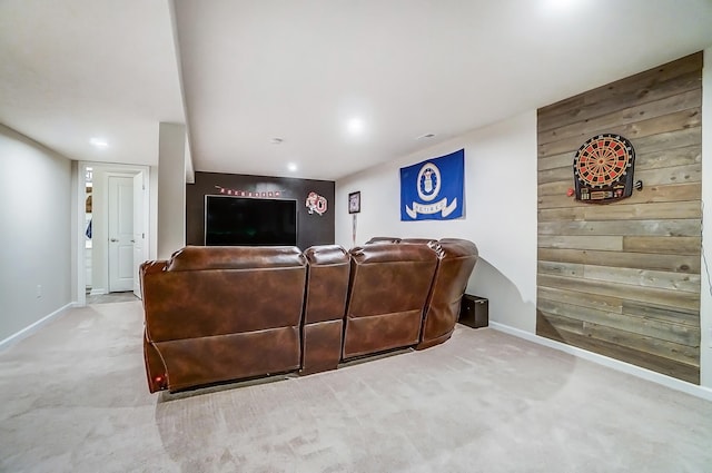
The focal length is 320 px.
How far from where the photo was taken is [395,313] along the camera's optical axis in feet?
8.70

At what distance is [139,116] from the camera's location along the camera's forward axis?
2.80m

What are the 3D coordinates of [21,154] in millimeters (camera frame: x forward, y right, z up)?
(3301, -3435, 846)

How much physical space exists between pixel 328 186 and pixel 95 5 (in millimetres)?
6257

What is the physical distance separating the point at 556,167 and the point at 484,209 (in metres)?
0.93

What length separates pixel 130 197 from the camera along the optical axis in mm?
5820

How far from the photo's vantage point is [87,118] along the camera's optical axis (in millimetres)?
2848

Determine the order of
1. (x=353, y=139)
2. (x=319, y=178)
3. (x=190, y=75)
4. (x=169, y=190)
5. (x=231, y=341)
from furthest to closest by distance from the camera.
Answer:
(x=319, y=178) > (x=353, y=139) > (x=169, y=190) > (x=190, y=75) > (x=231, y=341)

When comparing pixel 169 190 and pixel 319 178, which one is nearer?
pixel 169 190

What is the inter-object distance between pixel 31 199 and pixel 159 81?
2.67 meters

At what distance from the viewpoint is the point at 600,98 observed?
271cm

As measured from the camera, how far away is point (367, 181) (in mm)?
6320

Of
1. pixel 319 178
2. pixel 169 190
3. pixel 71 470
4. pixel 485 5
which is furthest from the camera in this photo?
pixel 319 178

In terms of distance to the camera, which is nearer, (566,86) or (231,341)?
(231,341)

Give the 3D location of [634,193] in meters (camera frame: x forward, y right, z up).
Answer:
(2.47, 2.15, 0.33)

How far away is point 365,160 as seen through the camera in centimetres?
563

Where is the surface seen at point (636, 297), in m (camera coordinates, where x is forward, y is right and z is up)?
(2.47, 2.16, -0.47)

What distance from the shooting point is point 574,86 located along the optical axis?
2.70m

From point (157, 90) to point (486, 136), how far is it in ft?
10.9

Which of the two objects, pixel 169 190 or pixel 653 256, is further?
pixel 169 190

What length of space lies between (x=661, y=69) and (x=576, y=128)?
0.63 meters

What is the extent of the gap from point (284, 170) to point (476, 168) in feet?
13.0

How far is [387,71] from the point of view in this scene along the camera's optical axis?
248 centimetres
